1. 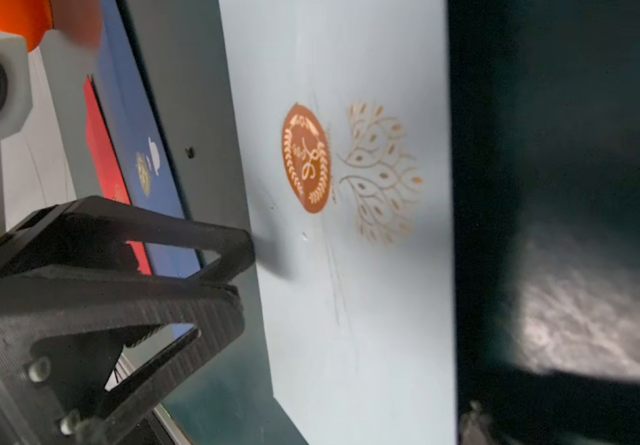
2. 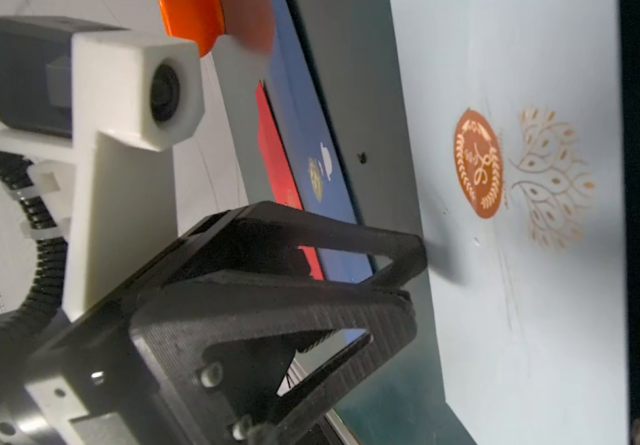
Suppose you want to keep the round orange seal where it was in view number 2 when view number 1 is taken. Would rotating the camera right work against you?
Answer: Yes
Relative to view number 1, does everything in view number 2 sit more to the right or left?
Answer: Right
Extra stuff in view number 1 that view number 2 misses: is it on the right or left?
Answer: Right
